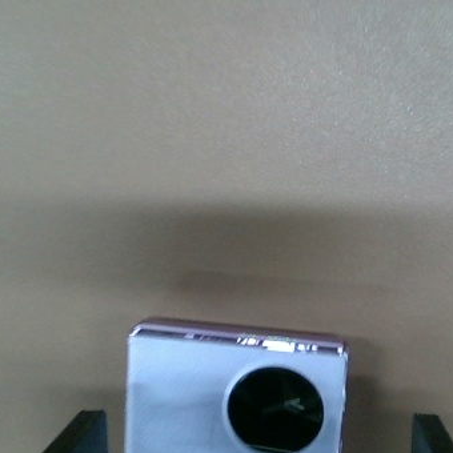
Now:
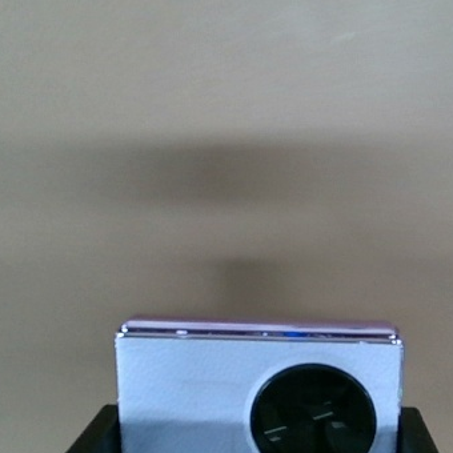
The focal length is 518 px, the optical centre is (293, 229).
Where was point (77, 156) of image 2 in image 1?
[135, 176]
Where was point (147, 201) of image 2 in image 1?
[219, 245]
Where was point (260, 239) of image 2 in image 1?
[367, 310]
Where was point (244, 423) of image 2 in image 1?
moved
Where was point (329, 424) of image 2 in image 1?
moved
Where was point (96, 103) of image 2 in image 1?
[170, 108]
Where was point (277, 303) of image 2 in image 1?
[380, 402]
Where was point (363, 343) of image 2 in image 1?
moved
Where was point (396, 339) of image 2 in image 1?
moved
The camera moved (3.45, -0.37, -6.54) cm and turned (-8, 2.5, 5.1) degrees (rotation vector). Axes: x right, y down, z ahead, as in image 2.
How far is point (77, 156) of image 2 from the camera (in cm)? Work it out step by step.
Same point in image 1: (135, 176)
Lens distortion: small
Without the rotation = (135, 176) rotated by (8, -2.5, -5.1) degrees = (98, 116)
Disparity in y = 116 - 156 = -40 px
Pixels from centre = 116 - 229 = -113 px
Depth = (focal length × move down - pixels from centre × move ahead) / disparity = (518 × (-0.37) - (-113) × (-6.54)) / (-40) = (-191.66 - 739.02) / (-40) = -930.68 / (-40) = 23.3 cm
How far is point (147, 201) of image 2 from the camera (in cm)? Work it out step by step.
Same point in image 1: (219, 245)
Lens distortion: small
Without the rotation = (219, 245) rotated by (8, -2.5, -5.1) degrees = (194, 180)
Disparity in x = 194 - 147 = 47 px
Pixels from centre = 194 - 293 = -99 px
Depth = (focal length × move right - pixels from centre × move ahead) / disparity = (518 × 3.45 - (-99) × (-6.54)) / 47 = (1787.1 - 647.46) / 47 = 1139.64 / 47 = 24.2 cm
